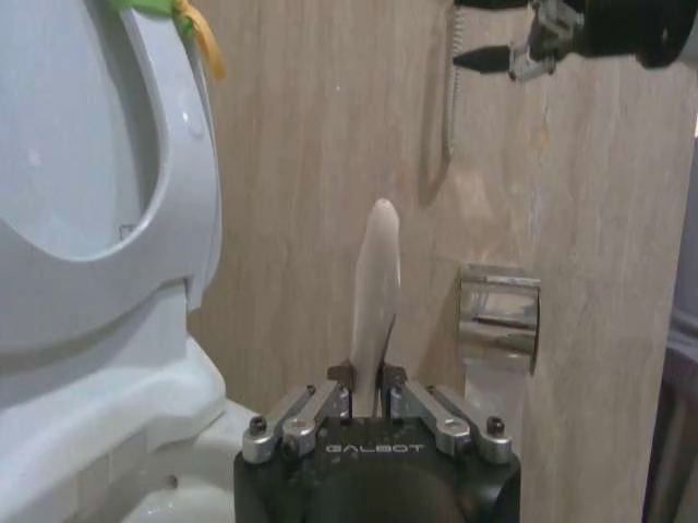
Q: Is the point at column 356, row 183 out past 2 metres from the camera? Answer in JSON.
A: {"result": false}
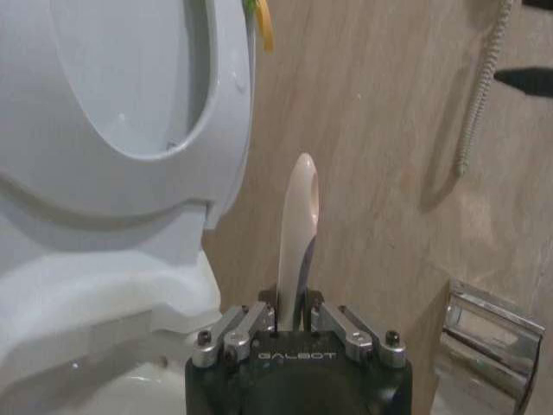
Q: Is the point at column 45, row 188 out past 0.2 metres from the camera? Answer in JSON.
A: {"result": true}
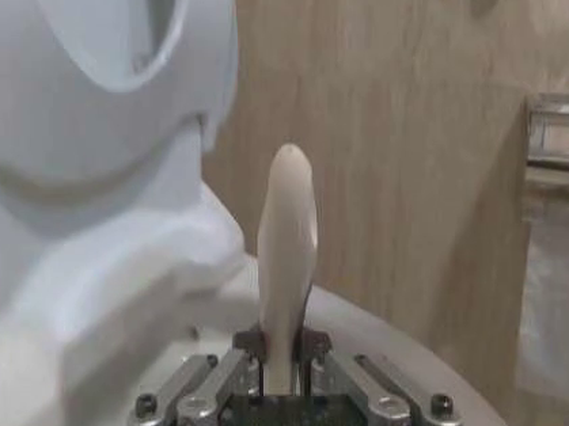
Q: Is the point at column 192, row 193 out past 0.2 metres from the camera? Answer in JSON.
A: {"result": true}
